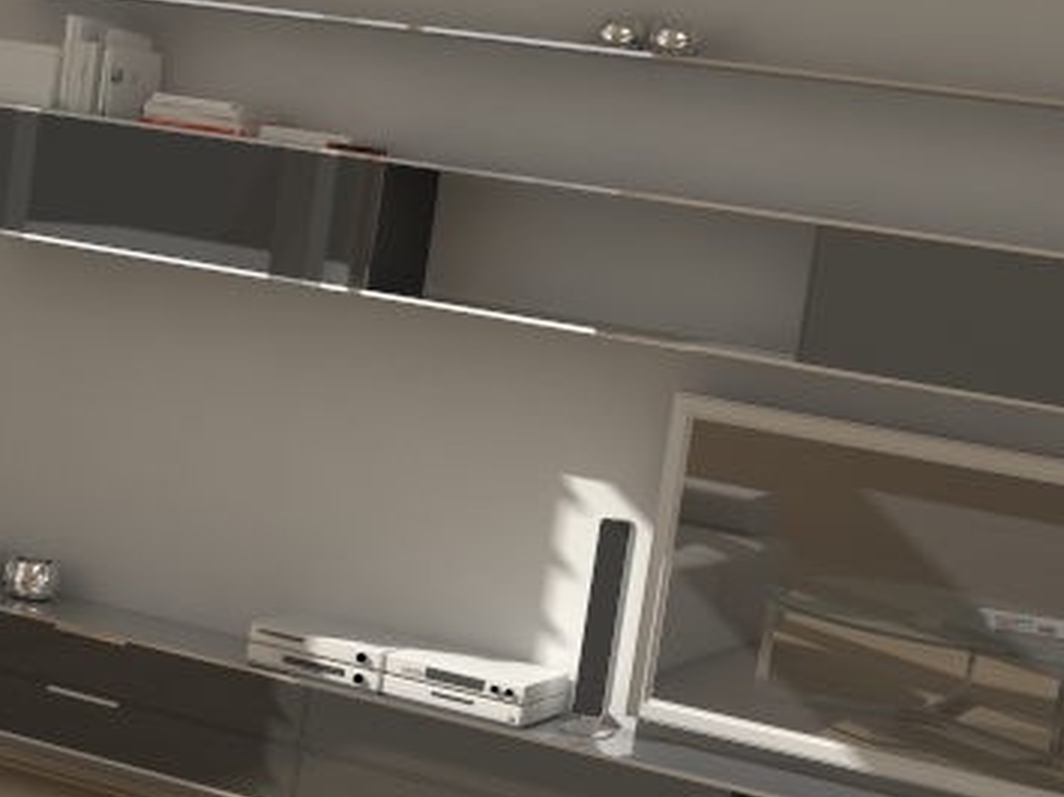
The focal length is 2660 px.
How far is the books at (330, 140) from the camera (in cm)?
613.5
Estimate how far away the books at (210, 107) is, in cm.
626.6
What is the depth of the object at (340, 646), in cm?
618.1
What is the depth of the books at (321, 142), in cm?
614.7
